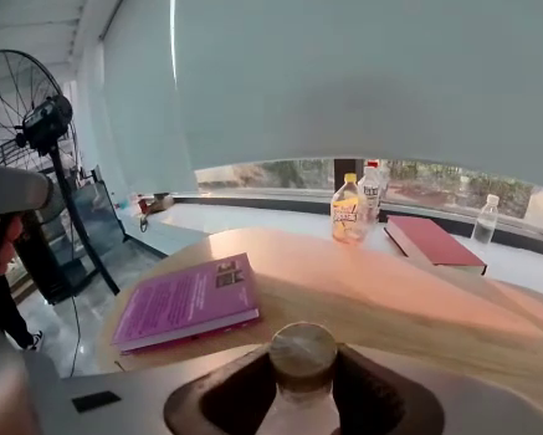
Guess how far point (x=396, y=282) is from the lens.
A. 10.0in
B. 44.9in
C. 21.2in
A
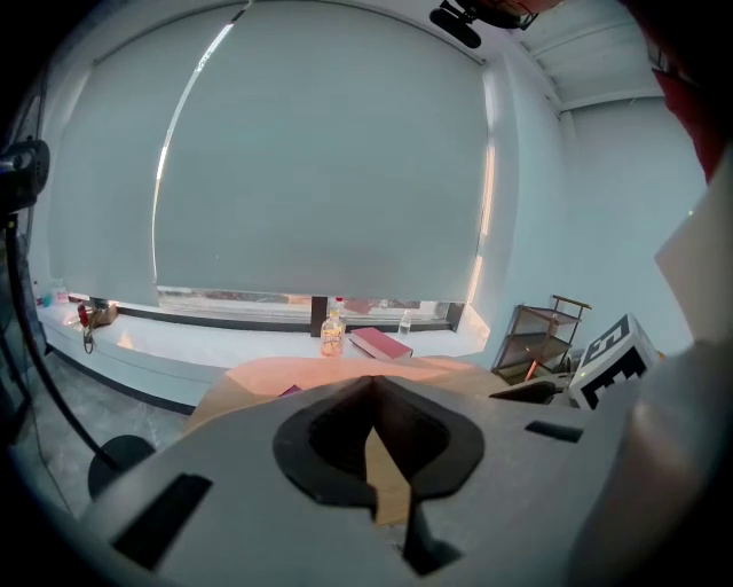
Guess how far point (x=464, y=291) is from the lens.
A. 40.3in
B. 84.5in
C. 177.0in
A
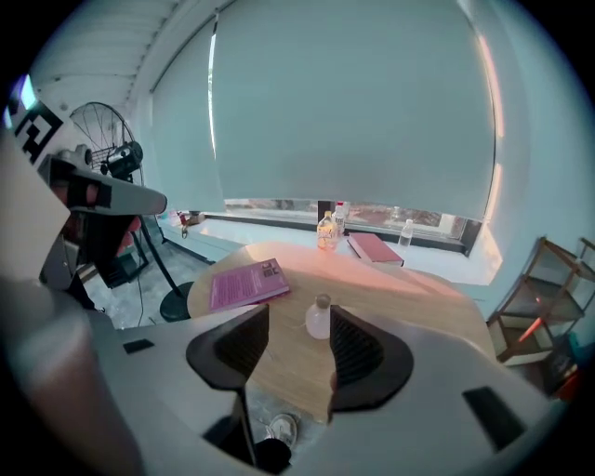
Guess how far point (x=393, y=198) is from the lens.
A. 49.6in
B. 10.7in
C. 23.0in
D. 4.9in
C
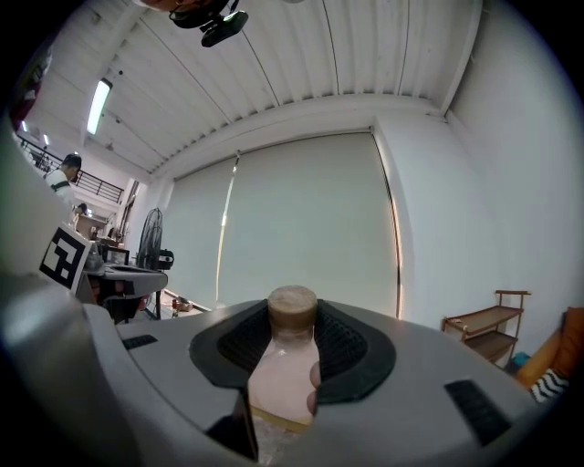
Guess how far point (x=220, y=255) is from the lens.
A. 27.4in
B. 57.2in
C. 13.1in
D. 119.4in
B
